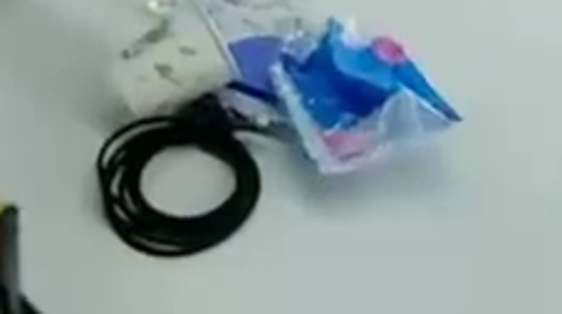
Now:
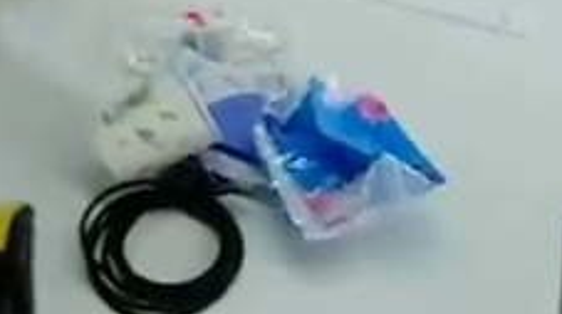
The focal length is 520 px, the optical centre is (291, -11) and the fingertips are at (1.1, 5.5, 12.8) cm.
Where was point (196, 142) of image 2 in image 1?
[214, 79]
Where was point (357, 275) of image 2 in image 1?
[372, 210]
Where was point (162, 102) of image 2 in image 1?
[181, 38]
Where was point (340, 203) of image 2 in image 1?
[355, 139]
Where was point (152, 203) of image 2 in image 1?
[168, 141]
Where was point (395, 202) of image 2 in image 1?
[410, 137]
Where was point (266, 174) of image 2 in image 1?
[283, 111]
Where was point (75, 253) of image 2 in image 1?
[92, 188]
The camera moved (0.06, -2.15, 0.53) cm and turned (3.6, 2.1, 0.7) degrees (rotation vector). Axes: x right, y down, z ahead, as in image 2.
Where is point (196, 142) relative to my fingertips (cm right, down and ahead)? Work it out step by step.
Match in image 1: (214, 79)
Lens distortion: too large to triangulate
Estimated depth ≈ 35.4 cm
Right of the camera ≈ -6.7 cm
Down from the camera ≈ 10.8 cm
From the fingertips = (right, down, depth) − fingertips = (-6.7, 10.8, 35.4) − (1.1, 5.5, 12.8) = (-7.8, 5.3, 22.6) cm
Between the fingers? no
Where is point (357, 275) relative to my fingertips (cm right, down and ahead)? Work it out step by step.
Match in image 1: (372, 210)
Lens distortion: too large to triangulate
Estimated depth ≈ 29.2 cm
Right of the camera ≈ 4.2 cm
Down from the camera ≈ 18.2 cm
From the fingertips = (right, down, depth) − fingertips = (4.2, 18.2, 29.2) − (1.1, 5.5, 12.8) = (3.1, 12.7, 16.4) cm
Between the fingers? no
